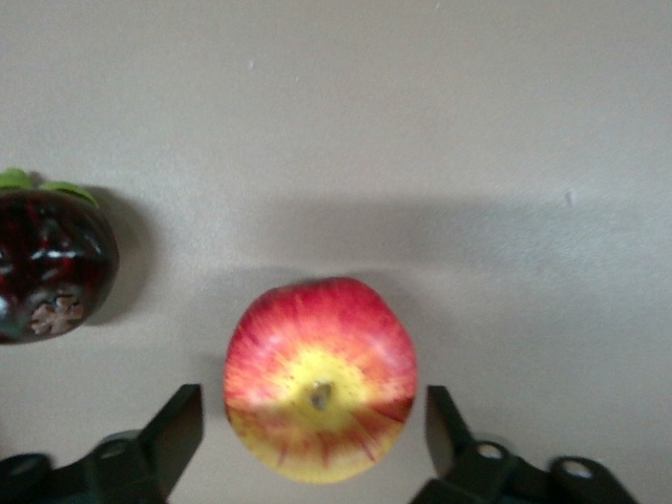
[request] Please tell me the depth of pixel [456, 359] as seen from the camera. In m, please. Reply in plain English.
[reply] Depth: 0.198 m.
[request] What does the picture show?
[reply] A red and yellow apple sits between two black gripper fingers on a plain grey surface, with a shiny dark round fruit-like object with green leaves at the left edge.
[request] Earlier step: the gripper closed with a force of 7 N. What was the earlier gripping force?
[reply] The earlier gripping force was 7 N.
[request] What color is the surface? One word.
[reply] Grey
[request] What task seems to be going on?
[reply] The gripper seems to be about to pick up the apple.
[request] Checking: how far is the apple near [321, 376] from my camera right now? In m, please. Reply in plain English.
[reply] Depth: 0.131 m.
